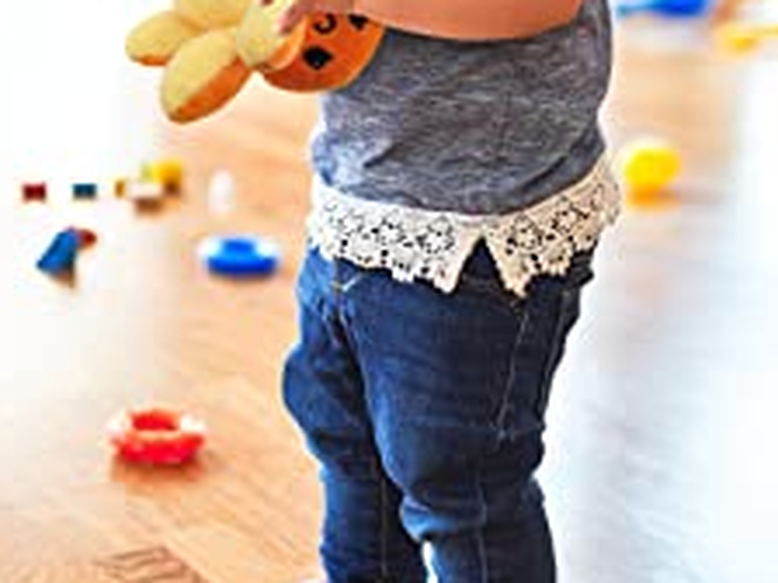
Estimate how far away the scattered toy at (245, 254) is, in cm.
228.9
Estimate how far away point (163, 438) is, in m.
1.744
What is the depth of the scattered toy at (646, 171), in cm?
271.5
